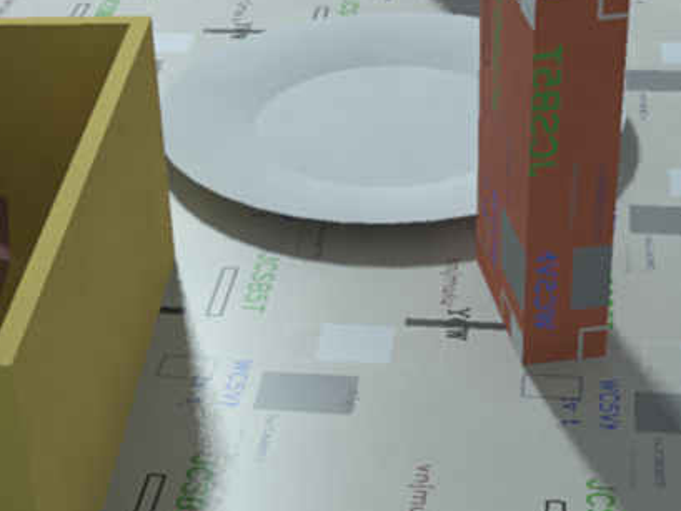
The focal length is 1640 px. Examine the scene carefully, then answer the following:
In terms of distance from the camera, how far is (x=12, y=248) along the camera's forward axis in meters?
0.763

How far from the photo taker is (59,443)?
54.3 cm

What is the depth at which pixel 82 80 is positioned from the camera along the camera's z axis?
714mm

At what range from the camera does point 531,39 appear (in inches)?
23.92
